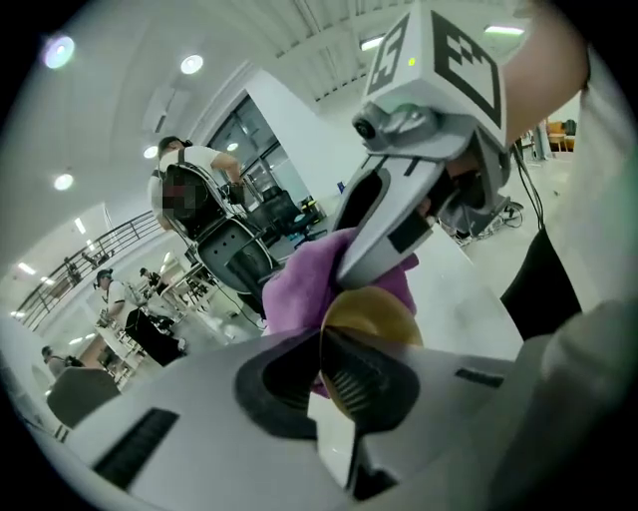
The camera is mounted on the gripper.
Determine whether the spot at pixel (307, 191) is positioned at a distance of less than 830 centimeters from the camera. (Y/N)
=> Y
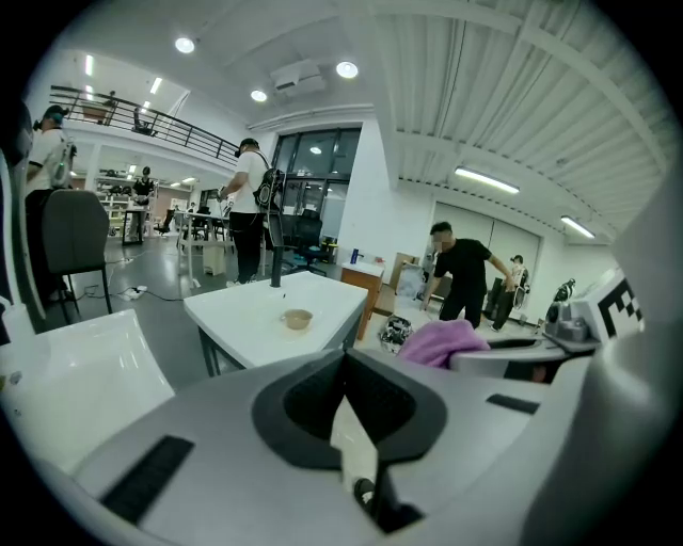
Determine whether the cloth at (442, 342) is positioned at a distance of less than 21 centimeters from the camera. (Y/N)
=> Y
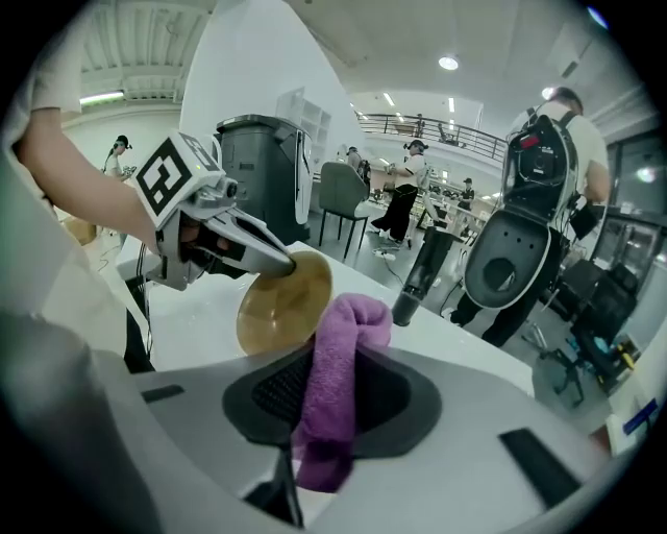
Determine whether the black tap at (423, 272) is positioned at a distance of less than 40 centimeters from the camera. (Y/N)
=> Y
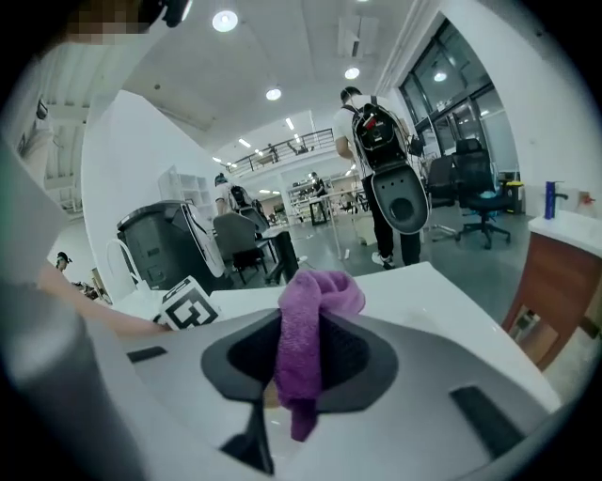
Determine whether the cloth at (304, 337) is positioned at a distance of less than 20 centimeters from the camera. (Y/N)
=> Y
